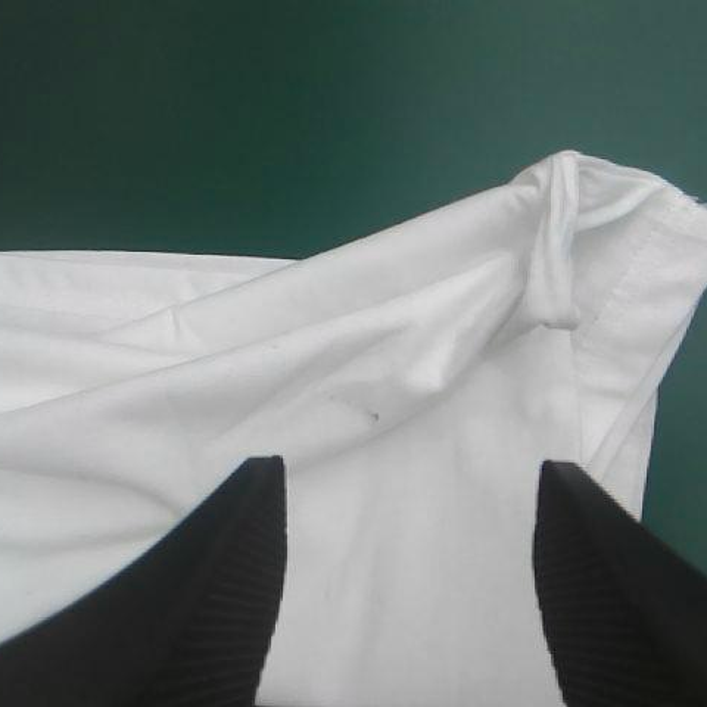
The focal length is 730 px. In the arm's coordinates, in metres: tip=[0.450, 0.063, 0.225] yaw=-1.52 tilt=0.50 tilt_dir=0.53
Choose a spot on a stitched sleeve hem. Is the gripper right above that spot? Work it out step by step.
Stitched sleeve hem: pixel (639, 249)
Where the gripper would land: (497, 441)
Error right in the image: about 0.047 m
Error up in the image: about 0.067 m
Image right, in the arm's axes = (cos(yaw), sin(yaw)) = (cos(-1.52), sin(-1.52)) = (0.051, -0.999)
Image up, in the arm's axes = (-sin(yaw), cos(yaw)) = (0.999, 0.051)
Move = error right * image right + error up * image up = 0.047 * (0.051, -0.999) + 0.067 * (0.999, 0.051) = (0.069, -0.044) m
Target = tip + move = (0.450, 0.063) + (0.069, -0.044) = (0.519, 0.019) m
Distance to move = sqrt(0.069^2 + (-0.044)^2) = 0.082 m
Lined up (within 0.02 m)? 0.082 >= 0.02, so no
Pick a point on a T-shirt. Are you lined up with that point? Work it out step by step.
T-shirt: pixel (226, 354)
Where the gripper would land: (497, 441)
Error right in the image: about -0.096 m
Error up in the image: about 0.029 m
Image right, in the arm's axes = (cos(yaw), sin(yaw)) = (cos(-1.52), sin(-1.52)) = (0.051, -0.999)
Image up, in the arm's axes = (-sin(yaw), cos(yaw)) = (0.999, 0.051)
Move = error right * image right + error up * image up = -0.096 * (0.051, -0.999) + 0.029 * (0.999, 0.051) = (0.024, 0.097) m
Target = tip + move = (0.450, 0.063) + (0.024, 0.097) = (0.474, 0.160) m
Distance to move = sqrt(0.024^2 + 0.097^2) = 0.100 m
Lined up (within 0.02 m)? 0.100 >= 0.02, so no
